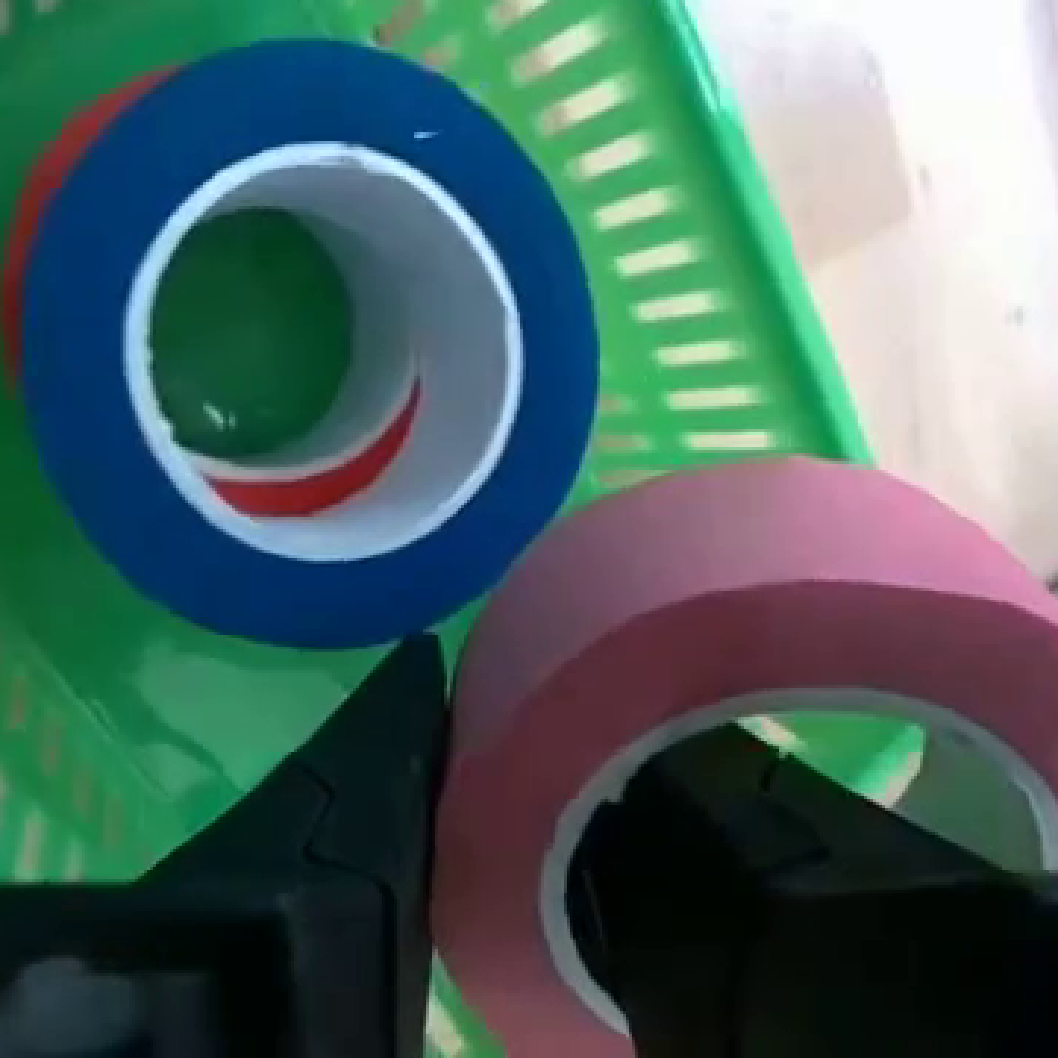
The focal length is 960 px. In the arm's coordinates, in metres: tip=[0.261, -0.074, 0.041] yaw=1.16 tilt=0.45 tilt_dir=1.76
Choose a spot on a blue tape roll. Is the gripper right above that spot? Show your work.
Blue tape roll: at (257, 577)
Where the gripper would land: (372, 598)
Gap right in the image ≈ -0.027 m
Gap up in the image ≈ 0.011 m
Image right, in the arm's axes = (cos(yaw), sin(yaw)) = (cos(1.16), sin(1.16)) = (0.399, 0.917)
Image up, in the arm's axes = (-sin(yaw), cos(yaw)) = (-0.917, 0.399)
Move = gap right × image right + gap up × image up = -0.027 × (0.399, 0.917) + 0.011 × (-0.917, 0.399) = (-0.021, -0.020) m
Target = tip + move = (0.261, -0.074) + (-0.021, -0.020) = (0.240, -0.094) m
Distance to move = √((-0.021)² + (-0.020)²) = 0.029 m
Lined up (within 0.02 m)? 0.029 ≥ 0.02, so no
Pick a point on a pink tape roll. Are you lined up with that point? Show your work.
Pink tape roll: at (774, 577)
Where the gripper would land: (372, 598)
Gap right in the image ≈ 0.002 m
Gap up in the image ≈ 0.018 m
Image right, in the arm's axes = (cos(yaw), sin(yaw)) = (cos(1.16), sin(1.16)) = (0.399, 0.917)
Image up, in the arm's axes = (-sin(yaw), cos(yaw)) = (-0.917, 0.399)
Move = gap right × image right + gap up × image up = 0.002 × (0.399, 0.917) + 0.018 × (-0.917, 0.399) = (-0.016, 0.009) m
Target = tip + move = (0.261, -0.074) + (-0.016, 0.009) = (0.245, -0.065) m
Distance to move = √((-0.016)² + 0.009²) = 0.018 m
Lined up (within 0.02 m)? 0.018 < 0.02, so yes
